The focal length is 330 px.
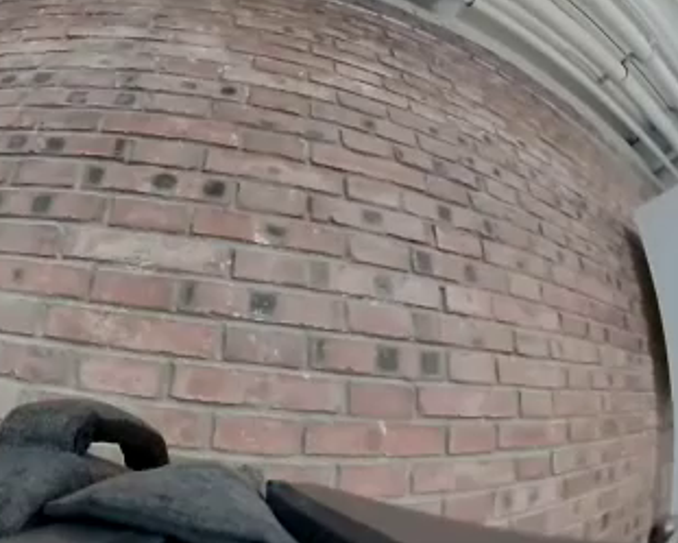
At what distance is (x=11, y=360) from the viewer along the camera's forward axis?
10.70 inches

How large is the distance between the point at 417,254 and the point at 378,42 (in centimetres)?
67.3

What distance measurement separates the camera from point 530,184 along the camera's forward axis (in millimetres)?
892

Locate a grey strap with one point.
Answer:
(184, 509)

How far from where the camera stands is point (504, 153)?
0.892 m

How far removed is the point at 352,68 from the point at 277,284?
0.603m

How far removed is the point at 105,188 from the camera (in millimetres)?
413

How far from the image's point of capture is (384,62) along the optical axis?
0.842 meters

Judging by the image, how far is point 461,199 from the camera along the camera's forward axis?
2.362ft

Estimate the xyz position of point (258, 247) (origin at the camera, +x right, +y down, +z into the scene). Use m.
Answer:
(-0.117, -0.037, 0.480)

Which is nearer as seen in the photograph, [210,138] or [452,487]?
[452,487]

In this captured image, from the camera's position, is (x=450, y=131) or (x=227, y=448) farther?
(x=450, y=131)

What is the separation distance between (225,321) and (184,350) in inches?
2.69

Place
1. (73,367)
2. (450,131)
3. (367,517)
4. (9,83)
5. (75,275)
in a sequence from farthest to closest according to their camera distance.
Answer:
(450,131) > (9,83) > (75,275) > (73,367) > (367,517)

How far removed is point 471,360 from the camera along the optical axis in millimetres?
571

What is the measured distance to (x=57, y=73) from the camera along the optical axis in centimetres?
45.8

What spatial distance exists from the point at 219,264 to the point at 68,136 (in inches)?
13.95

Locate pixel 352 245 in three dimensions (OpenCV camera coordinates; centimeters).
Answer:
(2.2, -4.3, 54.9)
